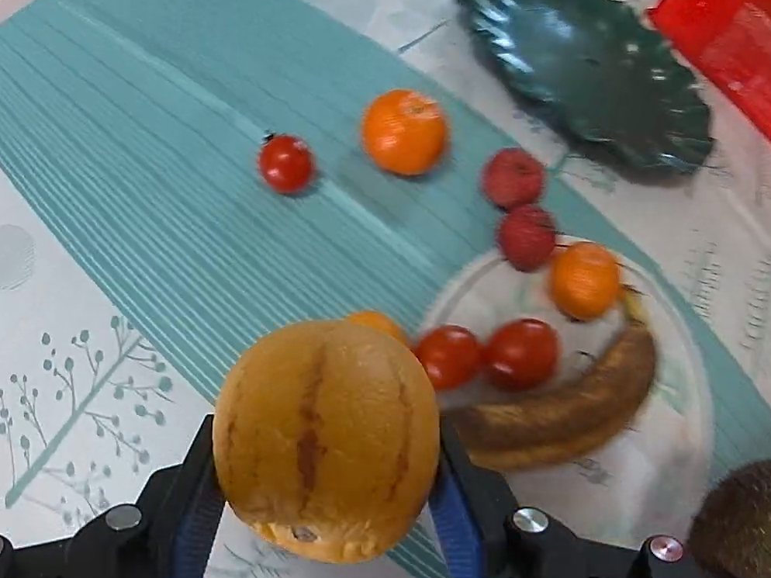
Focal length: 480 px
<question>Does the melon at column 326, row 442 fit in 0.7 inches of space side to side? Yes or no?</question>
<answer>no</answer>
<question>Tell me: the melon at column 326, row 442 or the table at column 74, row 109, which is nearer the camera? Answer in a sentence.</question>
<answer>The melon is in front.</answer>
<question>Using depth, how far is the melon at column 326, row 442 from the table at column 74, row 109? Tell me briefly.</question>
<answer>Somewhere around 10.5 inches.</answer>
